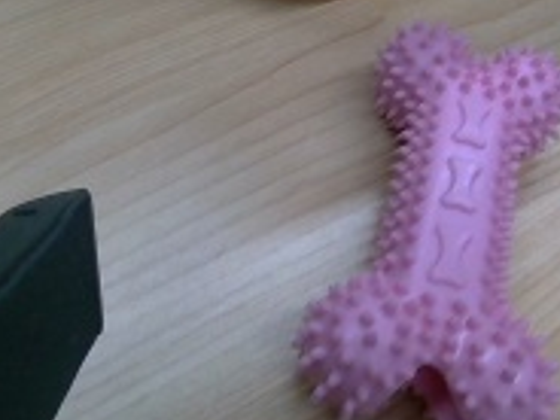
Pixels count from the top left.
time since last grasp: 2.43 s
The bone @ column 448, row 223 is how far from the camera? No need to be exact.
It's roughly 158 millimeters from the lens.
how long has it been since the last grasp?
2.43 s
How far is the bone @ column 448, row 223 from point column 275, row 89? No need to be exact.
About 79 millimeters apart.
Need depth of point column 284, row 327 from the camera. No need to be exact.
172 millimeters from the camera.
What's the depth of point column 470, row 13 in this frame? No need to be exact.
236 millimeters from the camera.
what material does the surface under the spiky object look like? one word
wood
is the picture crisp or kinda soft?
a bit soft and blurry
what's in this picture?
a pink bone-shaped toy covered in little spikes is lying on a light wood surface, with a dark gripper finger at the left edge.
